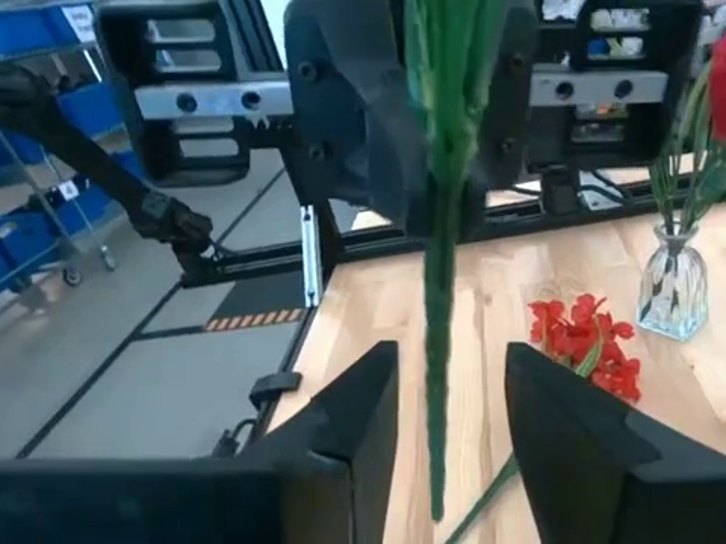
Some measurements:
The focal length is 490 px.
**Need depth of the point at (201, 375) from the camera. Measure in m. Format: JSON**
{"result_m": 2.16}

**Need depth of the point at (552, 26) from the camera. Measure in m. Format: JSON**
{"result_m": 0.15}

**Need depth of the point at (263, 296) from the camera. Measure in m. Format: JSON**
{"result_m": 2.60}

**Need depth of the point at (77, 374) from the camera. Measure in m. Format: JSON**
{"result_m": 2.50}

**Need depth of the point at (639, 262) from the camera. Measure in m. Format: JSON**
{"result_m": 0.57}

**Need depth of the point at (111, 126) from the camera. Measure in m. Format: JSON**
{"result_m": 3.79}

